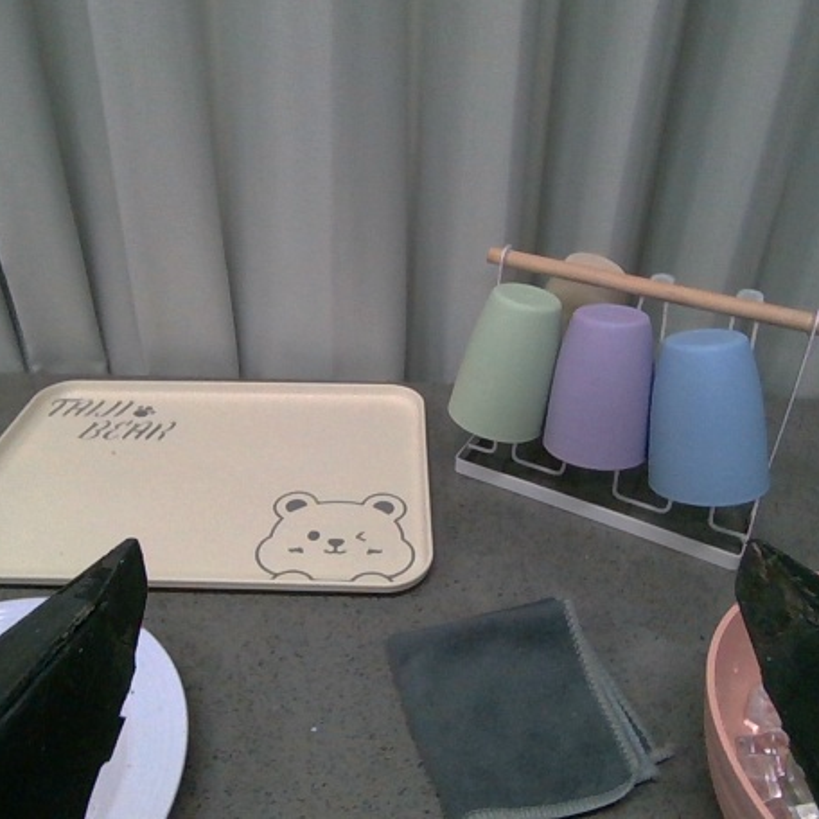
Measured only along the gripper's pointing direction, how far away from the fingertips is the plate at (139, 782)?
a: 20.8 cm
b: 13.1 cm

b

Measured only along the gripper's pointing direction, how far away from the fingertips is the grey cloth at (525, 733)?
a: 16.9 cm
b: 8.3 cm
c: 4.0 cm

a

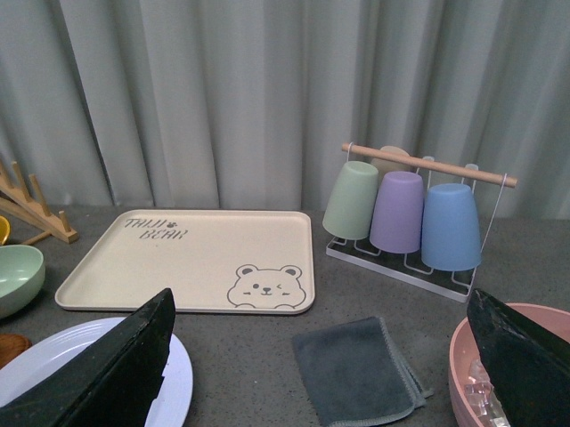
Measured only along the gripper's pointing direction, how far away from the fingertips is the grey cloth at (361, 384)?
a: 16.9 cm
b: 6.3 cm
c: 10.3 cm
d: 3.9 cm

a

Measured only along the gripper's pointing direction, how far away from the fingertips is the plate at (44, 358)?
a: 55.6 cm
b: 38.8 cm
c: 19.0 cm
d: 27.1 cm

c

